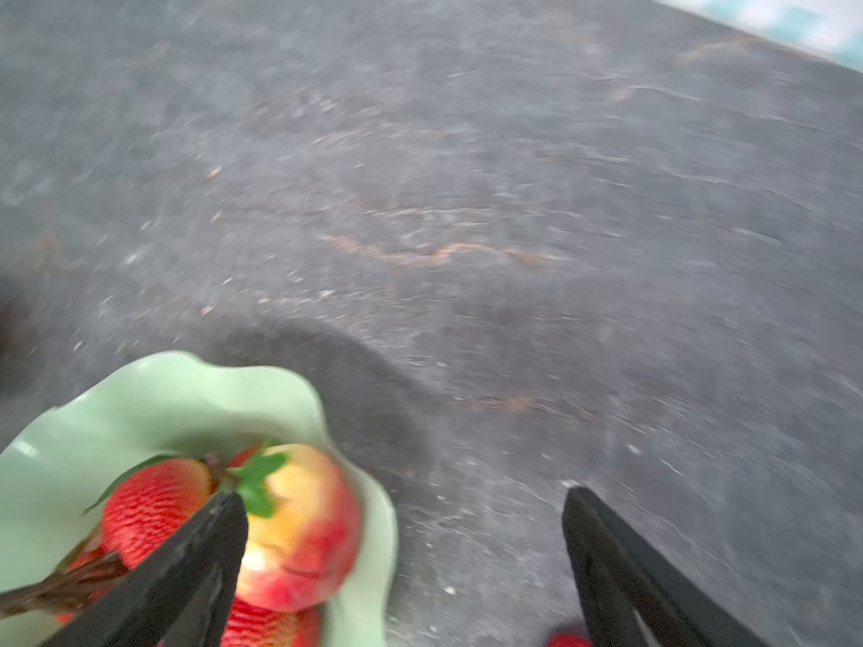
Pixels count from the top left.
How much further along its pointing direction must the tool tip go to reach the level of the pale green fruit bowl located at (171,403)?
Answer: 105 mm
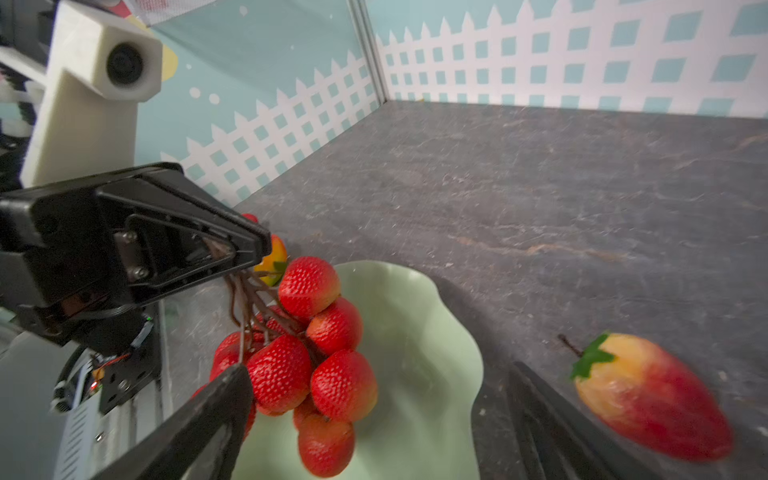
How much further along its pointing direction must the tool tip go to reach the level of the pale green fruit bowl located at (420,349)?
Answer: 106 mm
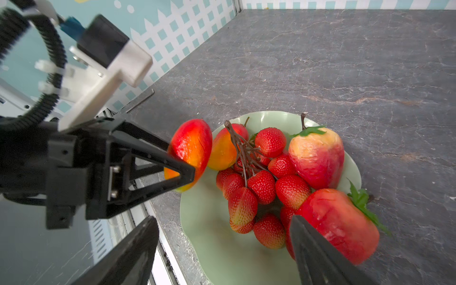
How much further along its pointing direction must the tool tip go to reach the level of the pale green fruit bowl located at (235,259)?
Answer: 44 mm
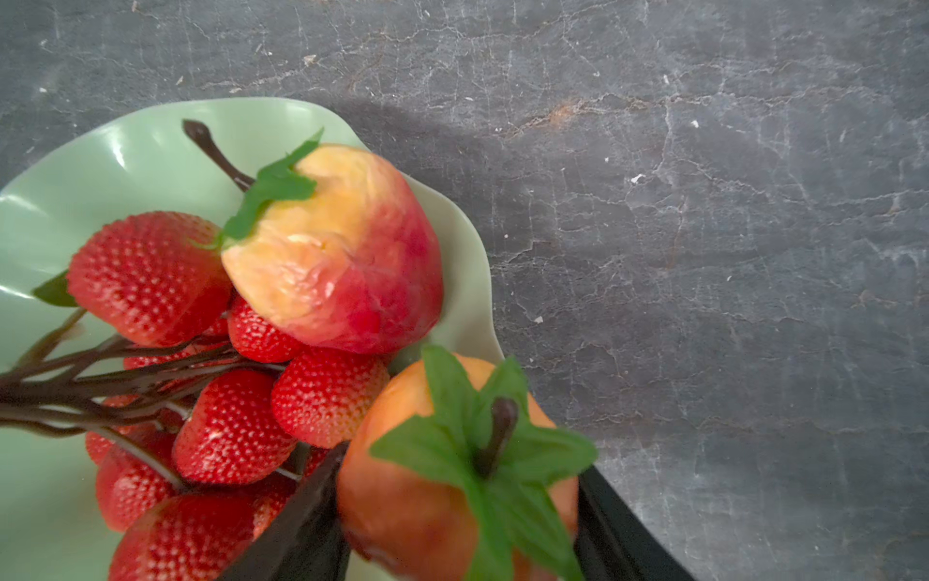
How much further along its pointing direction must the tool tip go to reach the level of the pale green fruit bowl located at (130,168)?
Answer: 79 mm
